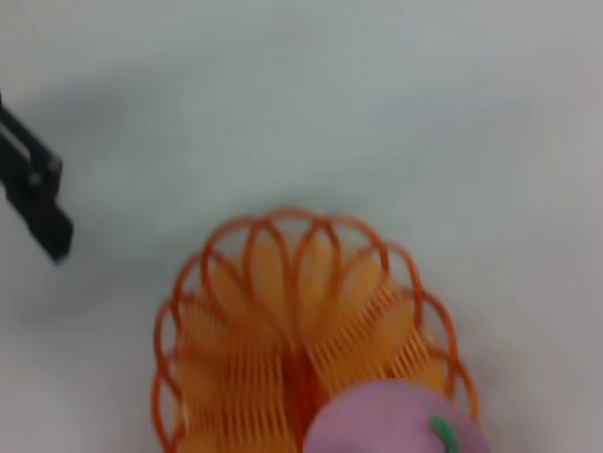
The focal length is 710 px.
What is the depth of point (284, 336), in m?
0.340
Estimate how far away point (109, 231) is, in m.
0.402
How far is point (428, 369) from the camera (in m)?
0.298
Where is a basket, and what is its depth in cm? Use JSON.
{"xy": [291, 312], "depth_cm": 34.5}
